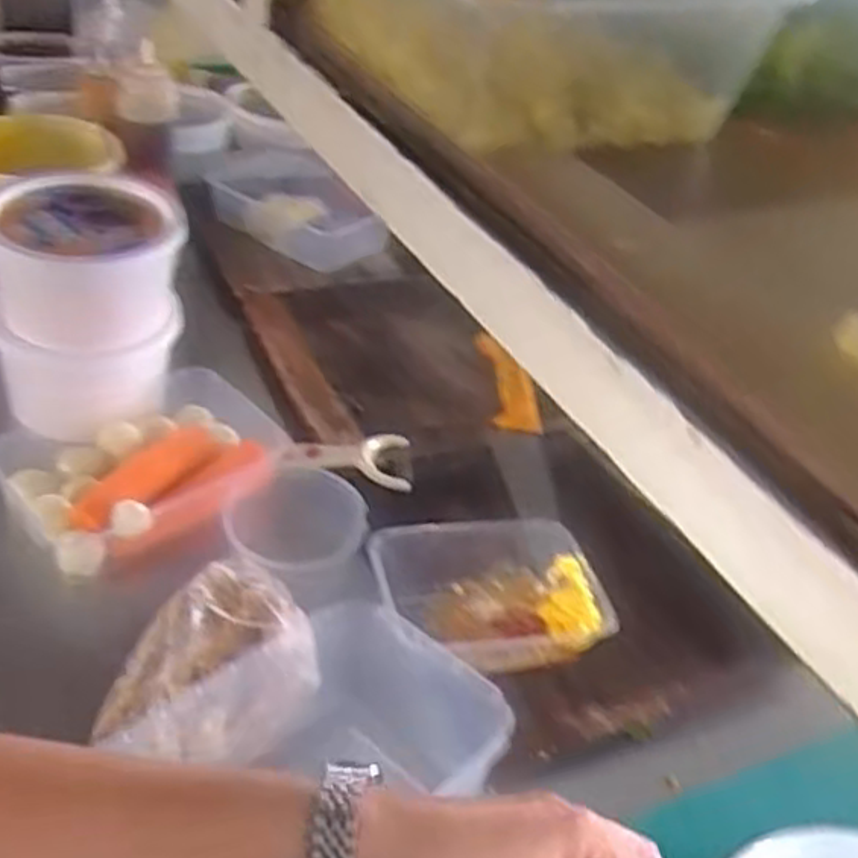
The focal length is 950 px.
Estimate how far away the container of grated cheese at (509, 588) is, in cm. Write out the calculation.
Edge pixels: (384, 601), (603, 586)
Actual span: about 17.4 cm
Span in the image = sqrt((603 - 384)^2 + (601 - 586)^2) = 220 px
Depth = focal length * actual span / span in the image = 950 * 17.4 / 220 = 75.1 cm
